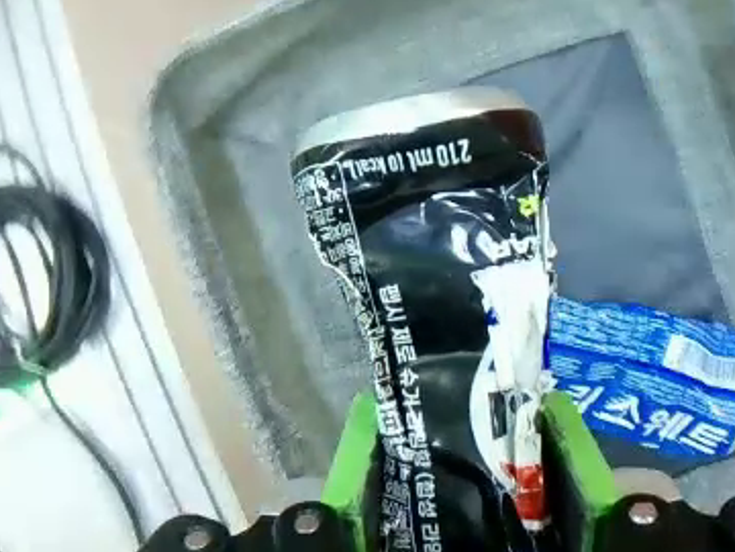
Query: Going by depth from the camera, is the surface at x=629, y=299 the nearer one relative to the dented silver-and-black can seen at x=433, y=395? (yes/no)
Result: no
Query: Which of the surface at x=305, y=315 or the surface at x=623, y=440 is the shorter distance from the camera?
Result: the surface at x=623, y=440
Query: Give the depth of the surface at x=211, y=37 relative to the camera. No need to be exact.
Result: 10 inches
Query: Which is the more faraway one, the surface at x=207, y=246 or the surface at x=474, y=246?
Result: the surface at x=207, y=246
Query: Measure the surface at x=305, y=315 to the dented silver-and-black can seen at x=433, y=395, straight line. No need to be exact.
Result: 8 inches
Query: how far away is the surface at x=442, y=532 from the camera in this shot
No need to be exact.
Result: 5 inches
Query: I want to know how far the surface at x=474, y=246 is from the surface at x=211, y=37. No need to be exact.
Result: 7 inches
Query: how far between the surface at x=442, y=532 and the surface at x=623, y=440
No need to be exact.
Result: 7 inches
